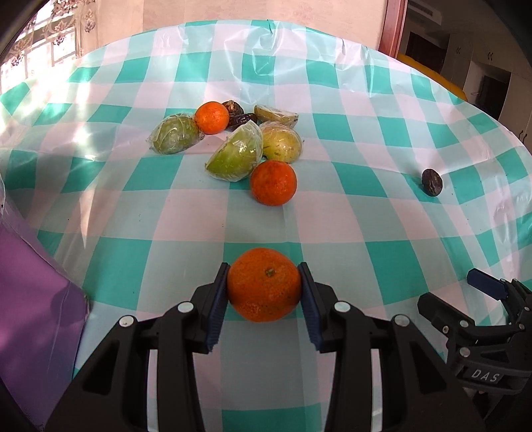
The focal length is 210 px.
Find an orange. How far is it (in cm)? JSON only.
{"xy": [263, 279], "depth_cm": 9.5}
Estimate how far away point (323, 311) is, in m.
0.075
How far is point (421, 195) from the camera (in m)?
0.213
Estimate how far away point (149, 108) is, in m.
0.238
